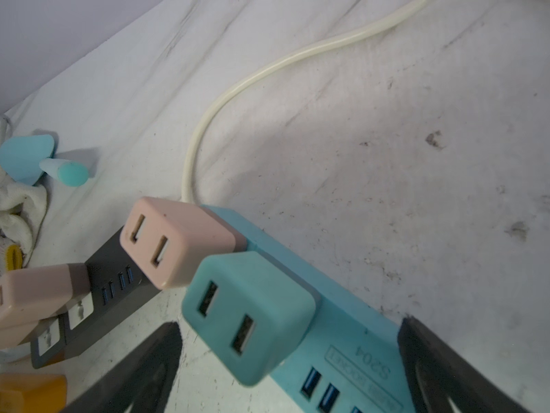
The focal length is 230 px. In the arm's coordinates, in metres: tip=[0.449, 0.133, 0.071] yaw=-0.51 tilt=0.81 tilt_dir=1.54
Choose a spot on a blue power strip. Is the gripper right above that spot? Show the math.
Blue power strip: at (342, 373)
Going straight down, the gripper lands at: (283, 332)
Gap right in the image ~ 0.018 m
Gap up in the image ~ -0.020 m
Image right, in the arm's axes = (cos(yaw), sin(yaw)) = (cos(-0.51), sin(-0.51)) = (0.873, -0.488)
Image up, in the arm's axes = (-sin(yaw), cos(yaw)) = (0.488, 0.873)
Move = gap right * image right + gap up * image up = 0.018 * (0.873, -0.488) + (-0.020) * (0.488, 0.873) = (0.006, -0.026) m
Target = tip + move = (0.449, 0.133) + (0.006, -0.026) = (0.455, 0.107) m
Length of the move = sqrt(0.006**2 + (-0.026)**2) = 0.027 m
Lined up (within 0.02 m)? 0.027 >= 0.02, so no
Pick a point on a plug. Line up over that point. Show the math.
Plug: at (172, 233)
Going straight down, the gripper lands at: (283, 332)
Gap right in the image ~ -0.039 m
Gap up in the image ~ 0.038 m
Image right, in the arm's axes = (cos(yaw), sin(yaw)) = (cos(-0.51), sin(-0.51)) = (0.873, -0.488)
Image up, in the arm's axes = (-sin(yaw), cos(yaw)) = (0.488, 0.873)
Move = gap right * image right + gap up * image up = -0.039 * (0.873, -0.488) + 0.038 * (0.488, 0.873) = (-0.016, 0.052) m
Target = tip + move = (0.449, 0.133) + (-0.016, 0.052) = (0.433, 0.185) m
Length of the move = sqrt((-0.016)**2 + 0.052**2) = 0.054 m
Already lined up (within 0.02 m)? 0.054 >= 0.02, so no
